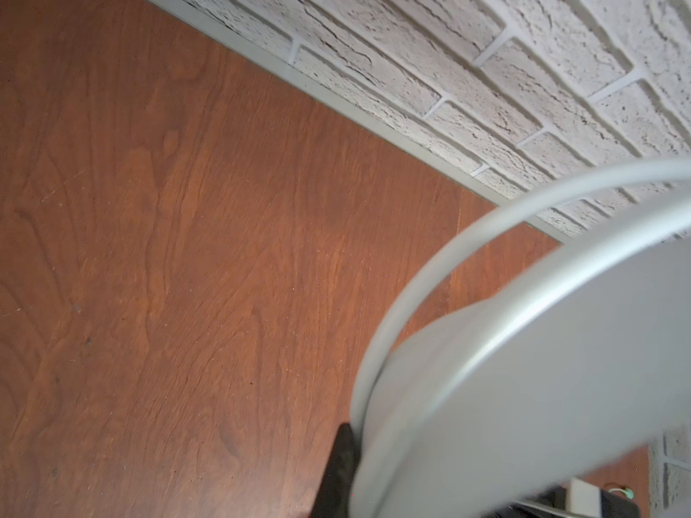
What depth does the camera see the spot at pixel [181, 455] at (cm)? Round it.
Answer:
26 cm
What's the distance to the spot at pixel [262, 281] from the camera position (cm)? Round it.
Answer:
31 cm
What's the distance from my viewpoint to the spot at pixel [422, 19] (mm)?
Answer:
297 mm
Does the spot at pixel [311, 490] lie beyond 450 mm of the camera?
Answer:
no
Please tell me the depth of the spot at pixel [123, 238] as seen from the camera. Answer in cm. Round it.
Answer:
27 cm
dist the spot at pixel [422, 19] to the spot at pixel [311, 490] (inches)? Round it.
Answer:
18 in
